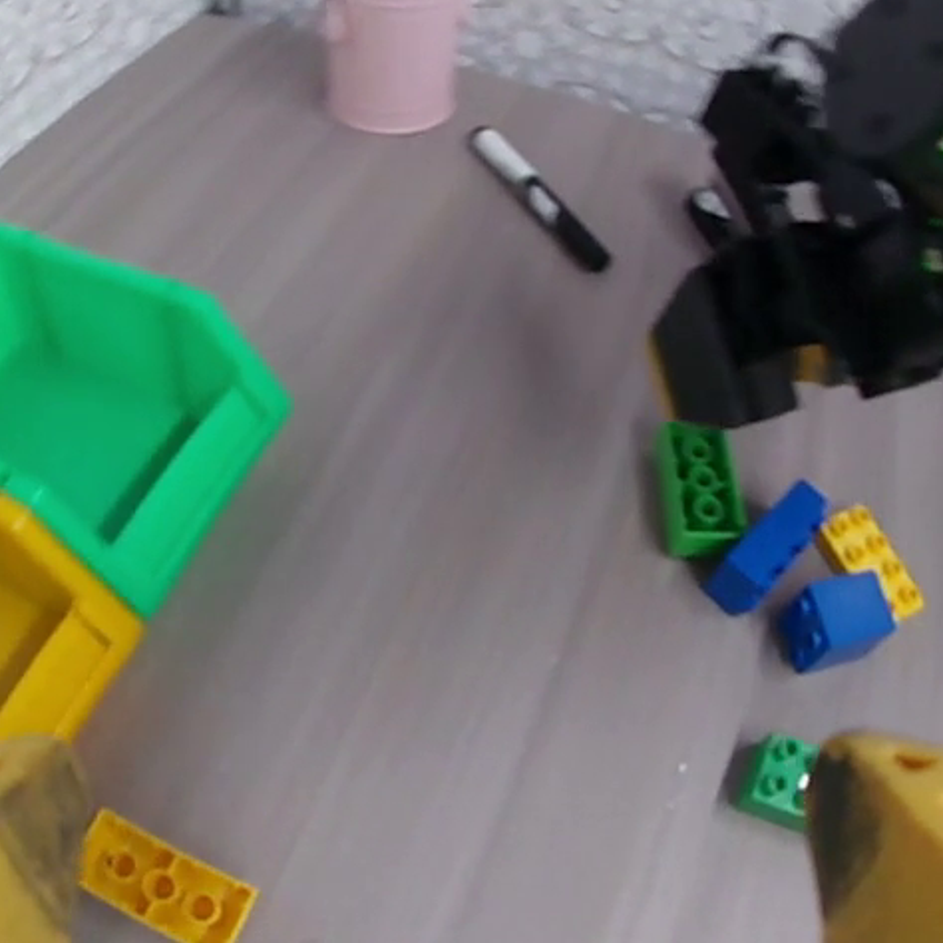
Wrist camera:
To help a person at the camera spot the blue lego @ (751, 565), should I tell them it's right or left of the yellow lego @ (132, 868)?
right
In a mirror-image copy of this picture, where would the yellow lego @ (132, 868) be relative to the blue lego @ (751, 565): right or left?
right
Suppose the wrist-camera picture is spun 180 degrees. Of the yellow lego @ (132, 868) or the blue lego @ (751, 565), which ends up closer to the image's top?
the yellow lego
